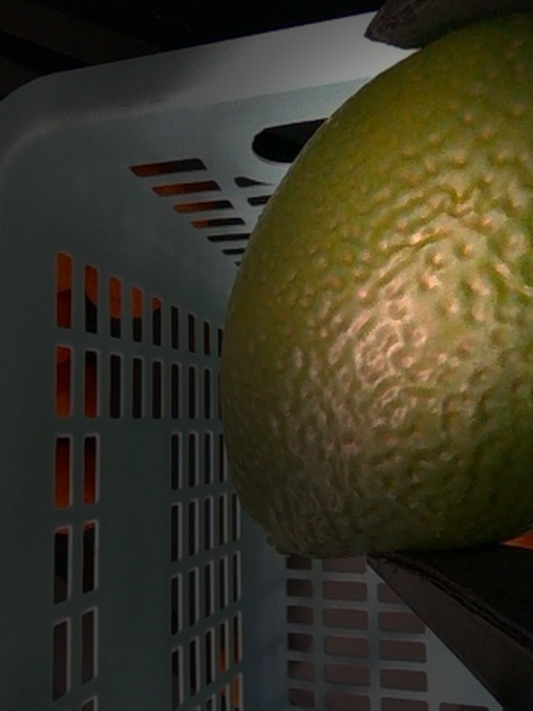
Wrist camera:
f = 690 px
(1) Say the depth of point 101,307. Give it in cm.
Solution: Approximately 23.2 centimeters.
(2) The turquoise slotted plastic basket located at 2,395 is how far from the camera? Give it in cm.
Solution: Approximately 18.4 centimeters.
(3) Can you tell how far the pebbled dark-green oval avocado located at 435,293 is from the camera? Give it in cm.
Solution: Approximately 7.1 centimeters.
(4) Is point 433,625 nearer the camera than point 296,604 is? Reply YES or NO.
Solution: YES.
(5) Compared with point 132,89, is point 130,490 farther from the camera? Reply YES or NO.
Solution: YES.
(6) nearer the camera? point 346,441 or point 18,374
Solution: Point 346,441.
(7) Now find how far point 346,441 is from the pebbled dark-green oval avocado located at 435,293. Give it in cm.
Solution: Approximately 1.9 centimeters.
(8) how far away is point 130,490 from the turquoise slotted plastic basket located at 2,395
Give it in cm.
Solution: Approximately 7.1 centimeters.
